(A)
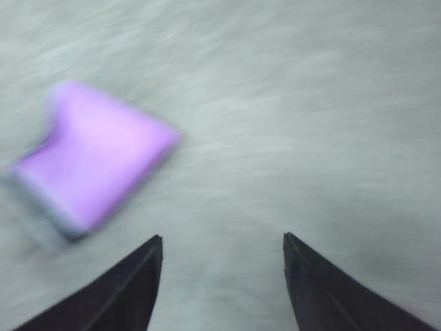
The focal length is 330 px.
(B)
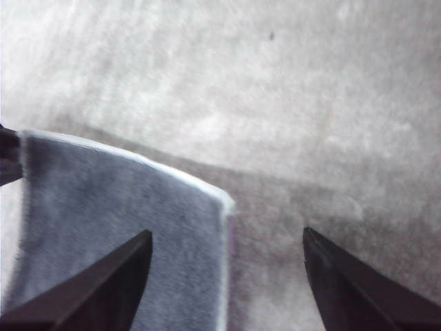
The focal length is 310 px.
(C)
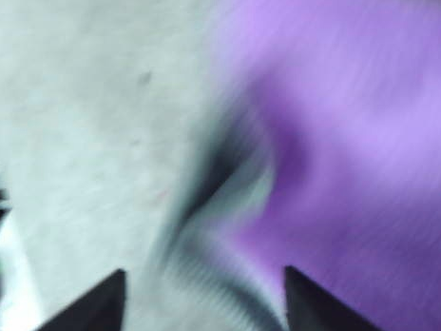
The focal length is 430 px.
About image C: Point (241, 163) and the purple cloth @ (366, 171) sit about 6.4cm from each other.
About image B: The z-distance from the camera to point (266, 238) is 14.4cm.
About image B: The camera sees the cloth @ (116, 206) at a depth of 21.5cm.
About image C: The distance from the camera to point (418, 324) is 12.5cm.
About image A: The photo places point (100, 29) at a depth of 45.0cm.
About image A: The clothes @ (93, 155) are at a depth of 31.9cm.
